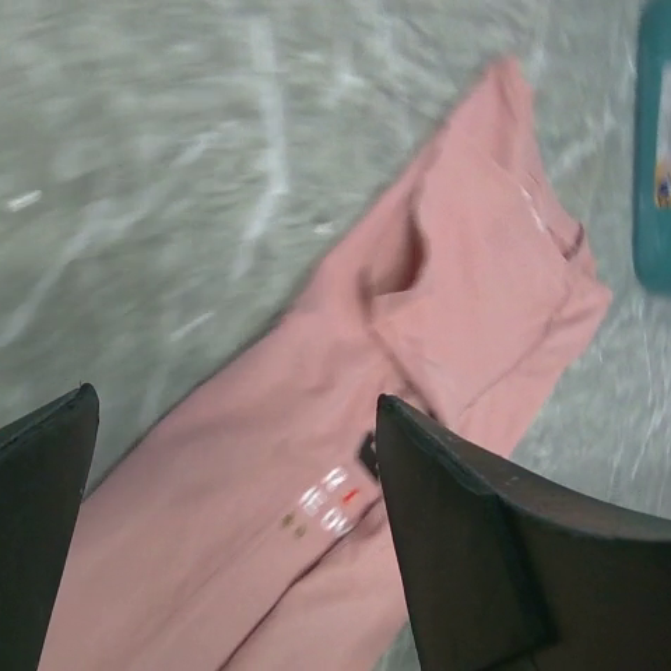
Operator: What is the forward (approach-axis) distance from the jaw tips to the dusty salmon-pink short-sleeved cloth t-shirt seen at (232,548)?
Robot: Around 1.2 in.
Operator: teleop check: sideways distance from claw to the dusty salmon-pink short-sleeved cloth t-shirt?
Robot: 0.3 in to the left.
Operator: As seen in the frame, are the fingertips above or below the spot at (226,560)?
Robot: Above.
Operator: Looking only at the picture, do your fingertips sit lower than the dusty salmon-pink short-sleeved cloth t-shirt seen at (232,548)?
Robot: No.
